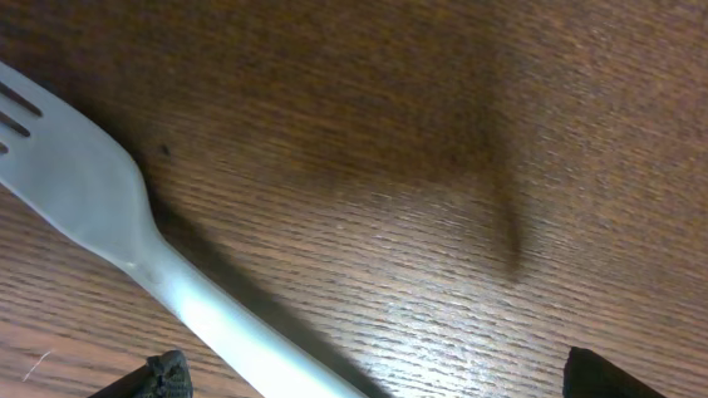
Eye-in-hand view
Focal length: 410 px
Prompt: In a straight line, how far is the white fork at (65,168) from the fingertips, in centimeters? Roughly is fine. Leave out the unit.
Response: 8

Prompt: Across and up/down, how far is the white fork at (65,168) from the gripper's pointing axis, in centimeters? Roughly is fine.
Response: left 7 and up 4

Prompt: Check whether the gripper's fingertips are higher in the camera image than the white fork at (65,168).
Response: no

